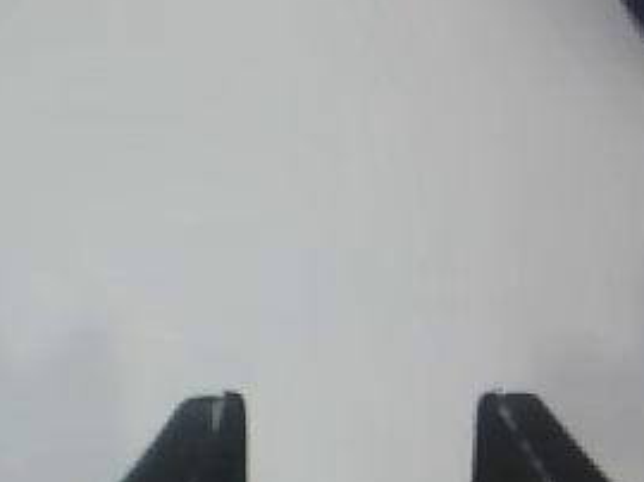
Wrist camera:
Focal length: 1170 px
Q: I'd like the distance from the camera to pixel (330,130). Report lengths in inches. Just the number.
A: 16.7
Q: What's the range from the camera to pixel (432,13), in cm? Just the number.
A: 45.1
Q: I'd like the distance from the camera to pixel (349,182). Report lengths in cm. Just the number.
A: 40.9
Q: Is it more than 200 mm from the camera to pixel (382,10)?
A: yep
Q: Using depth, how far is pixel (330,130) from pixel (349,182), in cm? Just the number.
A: 2.5
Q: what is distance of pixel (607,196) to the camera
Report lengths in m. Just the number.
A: 0.397
